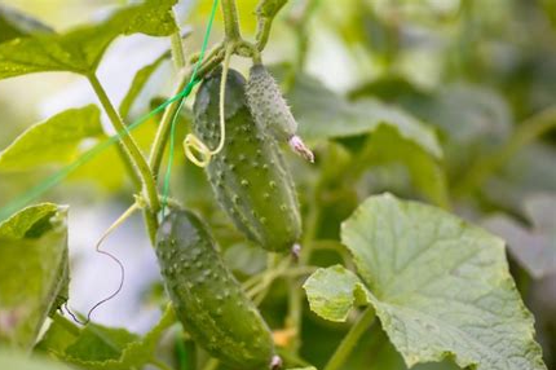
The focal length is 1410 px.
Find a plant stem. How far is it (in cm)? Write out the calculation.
Location: (132, 157)
Endpoints: (93, 74), (154, 241)
Size in the image = √((154 - 93)² + (241 - 74)²) = 178 px
Real size ≈ 8.4 cm
Distance from the camera = focal length × real size / size in the image = 1410 × 8.4 / 178 = 66.5 cm
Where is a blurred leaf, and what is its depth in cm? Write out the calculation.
Location: (371, 133)
Endpoints: (276, 71), (446, 180)
Size in the image = √((446 - 276)² + (180 - 71)²) = 202 px
Real size ≈ 12.5 cm
Distance from the camera = focal length × real size / size in the image = 1410 × 12.5 / 202 = 87.3 cm
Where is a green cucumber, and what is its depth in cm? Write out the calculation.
Location: (247, 167)
Endpoints: (207, 76), (283, 250)
Size in the image = √((283 - 207)² + (250 - 76)²) = 190 px
Real size ≈ 9.3 cm
Distance from the camera = focal length × real size / size in the image = 1410 × 9.3 / 190 = 69.0 cm
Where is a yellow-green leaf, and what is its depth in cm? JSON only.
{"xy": [47, 142], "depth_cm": 77.4}
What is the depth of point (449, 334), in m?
0.677
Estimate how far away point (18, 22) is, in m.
0.594
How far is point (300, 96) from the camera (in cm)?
88.5
